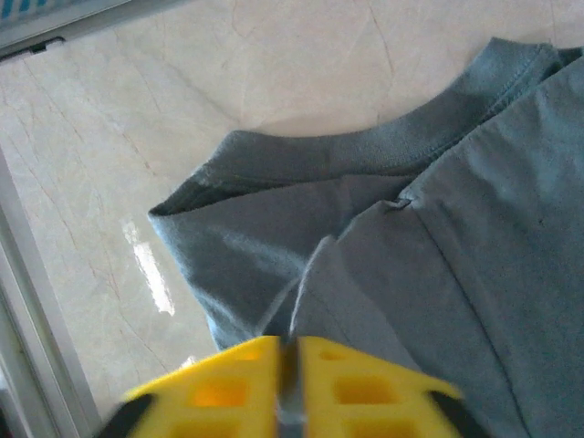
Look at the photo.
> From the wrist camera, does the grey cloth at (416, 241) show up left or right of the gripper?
right
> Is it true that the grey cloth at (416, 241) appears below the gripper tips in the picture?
no
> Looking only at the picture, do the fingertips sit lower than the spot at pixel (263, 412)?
no
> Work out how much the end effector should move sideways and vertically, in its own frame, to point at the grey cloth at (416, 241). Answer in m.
0.070 to the right and 0.023 down
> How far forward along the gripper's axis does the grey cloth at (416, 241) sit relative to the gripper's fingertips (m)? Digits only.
0.102
